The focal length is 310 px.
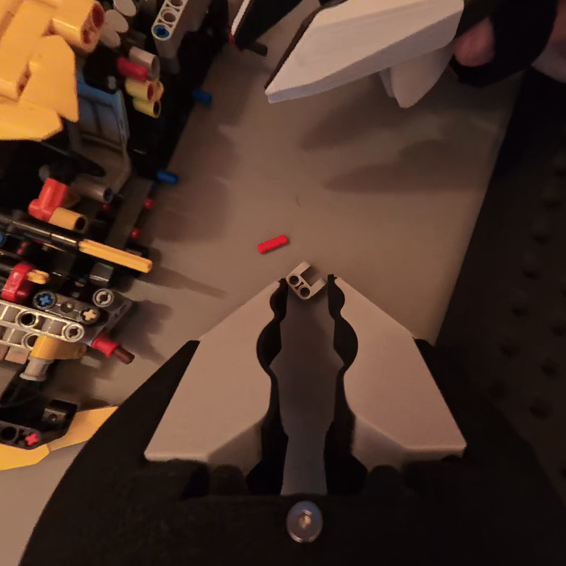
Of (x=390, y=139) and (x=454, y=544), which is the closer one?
(x=454, y=544)

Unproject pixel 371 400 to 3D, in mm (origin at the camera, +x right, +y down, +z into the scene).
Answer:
(22, 29, 71)

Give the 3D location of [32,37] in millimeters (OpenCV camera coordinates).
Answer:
(-69, -68, 101)

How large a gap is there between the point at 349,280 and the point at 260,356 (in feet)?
0.281

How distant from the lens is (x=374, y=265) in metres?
0.162

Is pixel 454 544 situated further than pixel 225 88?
No

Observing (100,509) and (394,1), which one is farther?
(394,1)

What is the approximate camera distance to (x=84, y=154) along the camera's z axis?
0.143m

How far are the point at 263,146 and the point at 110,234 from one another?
88 millimetres

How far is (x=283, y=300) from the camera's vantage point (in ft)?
0.403

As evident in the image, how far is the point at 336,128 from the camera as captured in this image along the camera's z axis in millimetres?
178

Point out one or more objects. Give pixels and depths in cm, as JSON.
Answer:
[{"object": "dark studded mat", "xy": [558, 259], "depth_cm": 14.8}, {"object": "grey table", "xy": [361, 188], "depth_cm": 17.1}, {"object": "small grey L-shaped connector", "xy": [303, 284], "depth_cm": 15.0}]

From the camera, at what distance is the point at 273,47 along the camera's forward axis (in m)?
0.186

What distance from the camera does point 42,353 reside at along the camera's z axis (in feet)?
0.387

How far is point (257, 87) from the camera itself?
7.07 inches

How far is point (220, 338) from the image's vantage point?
0.096 m

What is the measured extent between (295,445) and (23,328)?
11.8cm

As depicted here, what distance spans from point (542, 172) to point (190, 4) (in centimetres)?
18.9
